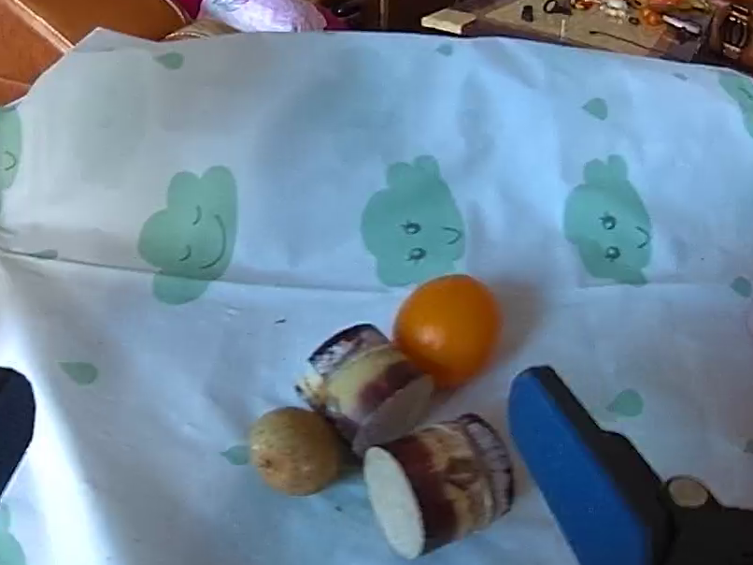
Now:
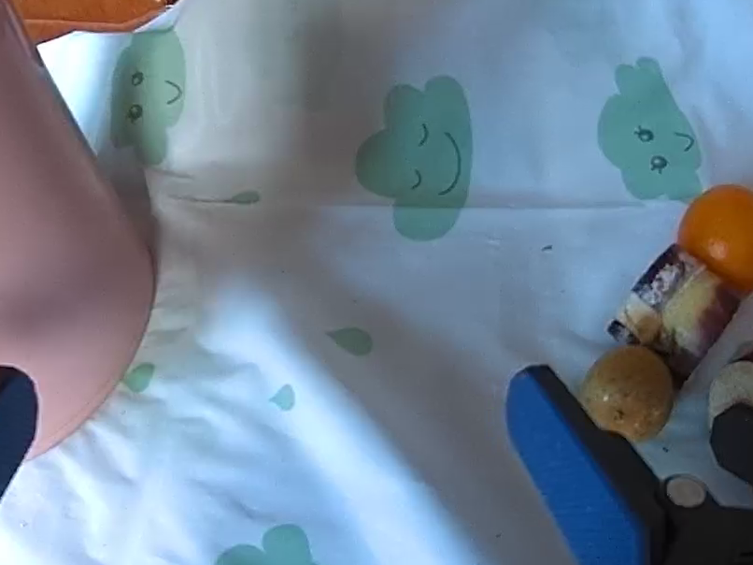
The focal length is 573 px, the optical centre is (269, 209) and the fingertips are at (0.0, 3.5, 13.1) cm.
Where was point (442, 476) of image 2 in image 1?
[112, 487]
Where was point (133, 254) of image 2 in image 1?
out of view
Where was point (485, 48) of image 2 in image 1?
[266, 142]
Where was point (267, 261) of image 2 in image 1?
[43, 305]
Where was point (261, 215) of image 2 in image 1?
[52, 269]
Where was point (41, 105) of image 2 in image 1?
out of view
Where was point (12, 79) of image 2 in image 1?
out of view
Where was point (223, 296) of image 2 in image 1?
[6, 328]
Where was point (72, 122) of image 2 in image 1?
out of view
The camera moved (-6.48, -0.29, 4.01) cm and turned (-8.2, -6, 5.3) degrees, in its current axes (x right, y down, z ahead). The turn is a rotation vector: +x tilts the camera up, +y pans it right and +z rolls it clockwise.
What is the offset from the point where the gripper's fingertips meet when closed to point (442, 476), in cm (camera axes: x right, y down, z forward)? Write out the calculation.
In image 1: (112, 487)
Lens distortion: too large to triangulate
Depth ≈ 12.5 cm
Right of the camera ≈ 4.2 cm
Down from the camera ≈ 6.6 cm
Offset = (right, down, depth) - fingertips = (4.2, 6.6, 12.5) - (0.0, 3.5, 13.1) = (4.2, 3.1, -0.6) cm
Between the fingers? no
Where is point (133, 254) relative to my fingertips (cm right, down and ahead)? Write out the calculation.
In image 1: out of view, so can't triangulate
Depth ≈ 20.2 cm
Right of the camera ≈ -4.9 cm
Down from the camera ≈ 1.7 cm
Offset = (right, down, depth) - fingertips = (-4.9, 1.7, 20.2) - (0.0, 3.5, 13.1) = (-4.9, -1.8, 7.1) cm
Between the fingers? no
